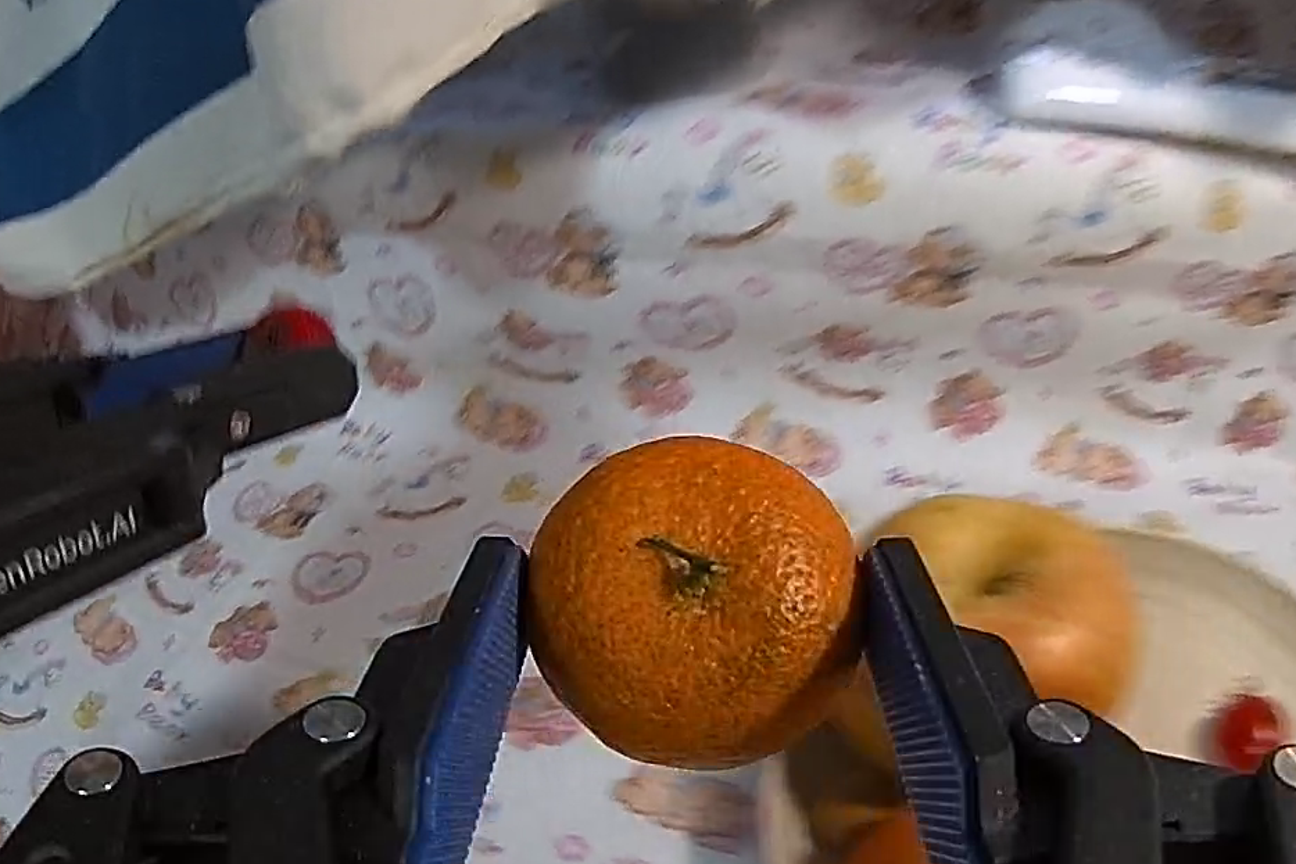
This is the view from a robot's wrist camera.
Between the red cherry at (1246, 724) and the orange at (691, 580), the distance is 20.5 cm.
The photo places the orange at (691, 580) at a depth of 10.6 cm.
To grasp the orange at (691, 580), the gripper must open about 4.4 cm.
